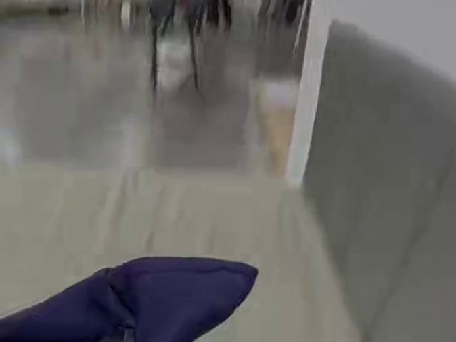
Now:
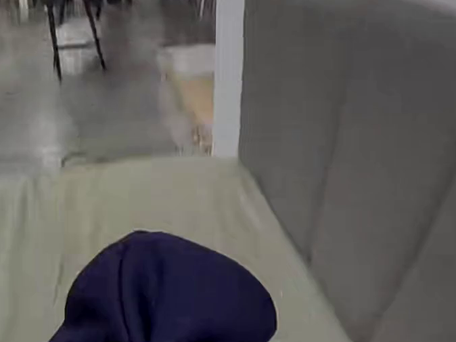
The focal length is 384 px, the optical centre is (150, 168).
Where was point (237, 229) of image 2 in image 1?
[286, 244]
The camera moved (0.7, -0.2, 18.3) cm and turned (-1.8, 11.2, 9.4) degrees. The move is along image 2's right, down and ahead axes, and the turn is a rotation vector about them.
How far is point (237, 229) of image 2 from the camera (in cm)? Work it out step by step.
Match in image 1: (286, 244)
Lens distortion: too large to triangulate
Depth ≈ 58.2 cm
